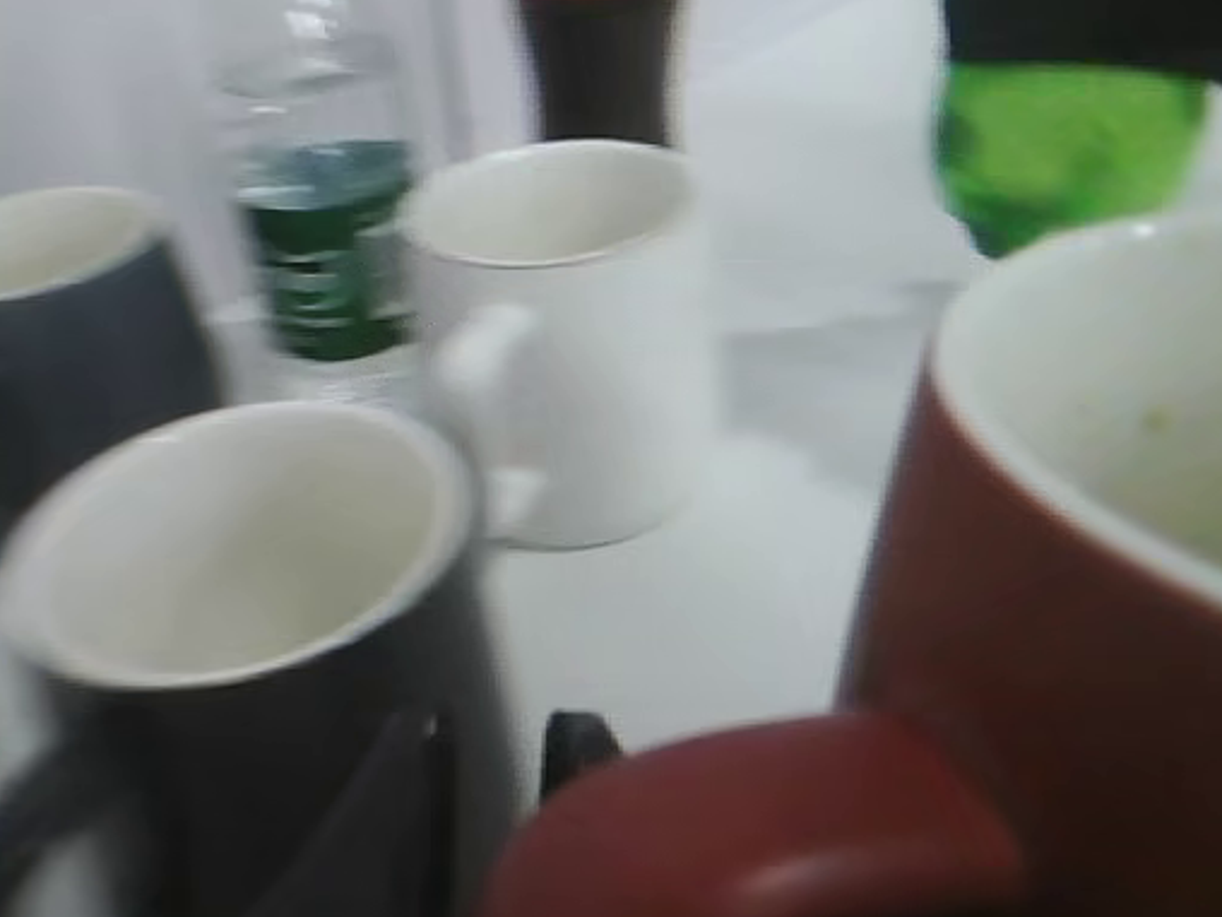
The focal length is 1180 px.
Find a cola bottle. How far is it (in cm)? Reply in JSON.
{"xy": [600, 1], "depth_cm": 36.4}
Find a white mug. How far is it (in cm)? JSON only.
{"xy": [530, 314], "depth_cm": 27.8}
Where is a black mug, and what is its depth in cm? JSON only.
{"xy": [54, 340], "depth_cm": 30.7}
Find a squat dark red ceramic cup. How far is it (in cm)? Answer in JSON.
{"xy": [1016, 790], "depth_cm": 7.2}
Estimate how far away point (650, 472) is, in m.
0.31
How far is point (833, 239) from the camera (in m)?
0.45
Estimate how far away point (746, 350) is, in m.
0.40
